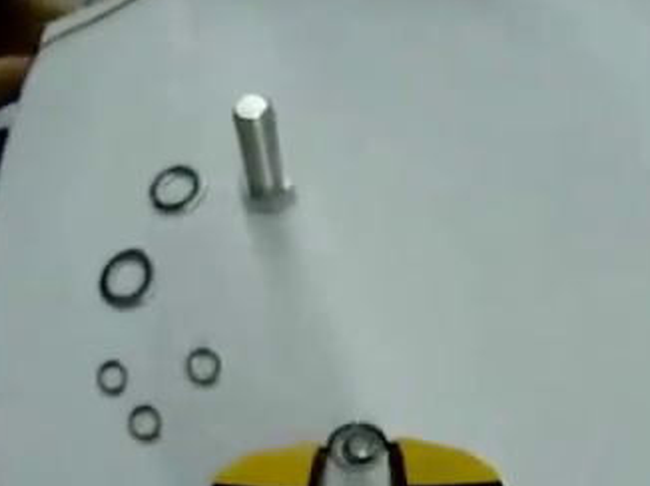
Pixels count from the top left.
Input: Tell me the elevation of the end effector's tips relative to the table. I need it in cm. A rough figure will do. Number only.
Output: 6
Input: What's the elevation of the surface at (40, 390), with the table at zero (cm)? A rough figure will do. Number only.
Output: 0
